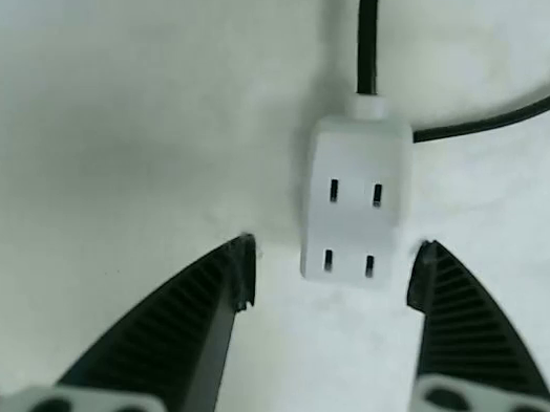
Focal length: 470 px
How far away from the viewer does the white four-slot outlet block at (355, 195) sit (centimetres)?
13.3 centimetres

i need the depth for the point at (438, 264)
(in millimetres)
118 millimetres

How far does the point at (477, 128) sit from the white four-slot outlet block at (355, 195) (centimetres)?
4.3 centimetres

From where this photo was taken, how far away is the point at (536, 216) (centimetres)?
15.2 centimetres

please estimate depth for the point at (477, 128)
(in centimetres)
13.9 centimetres

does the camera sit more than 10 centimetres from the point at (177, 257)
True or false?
true

